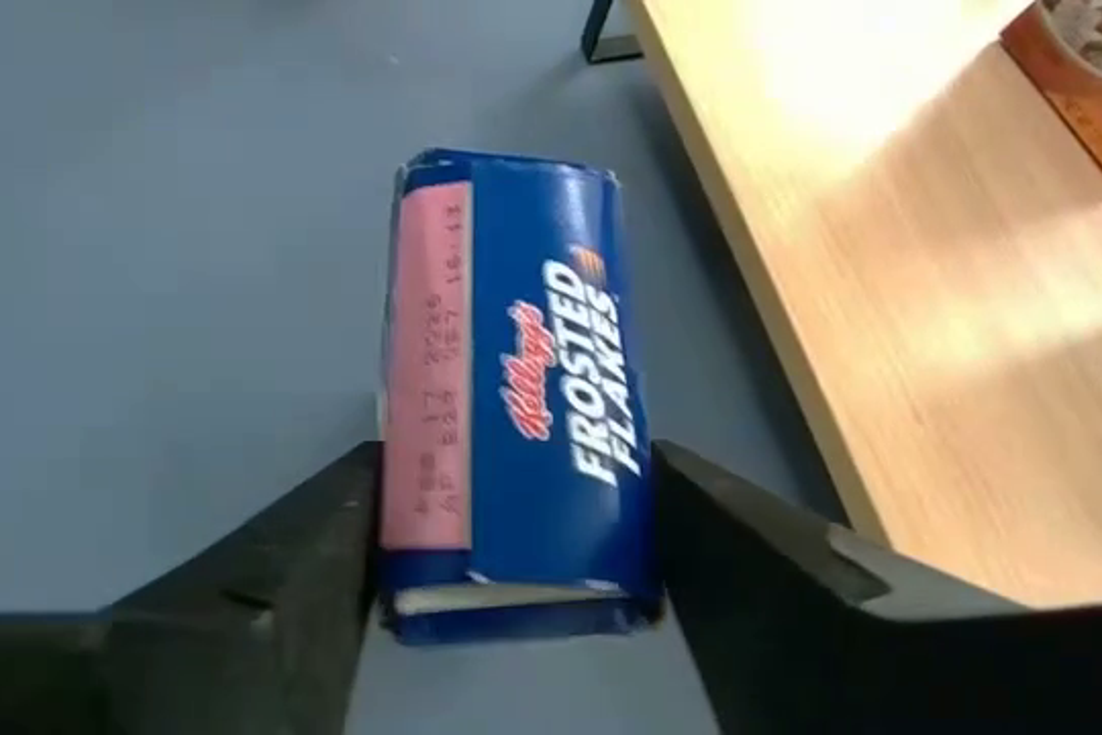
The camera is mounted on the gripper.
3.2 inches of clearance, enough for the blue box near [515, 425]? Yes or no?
Yes
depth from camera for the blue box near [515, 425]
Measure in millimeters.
Depth: 90 millimeters.
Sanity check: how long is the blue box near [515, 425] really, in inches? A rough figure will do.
3 inches.
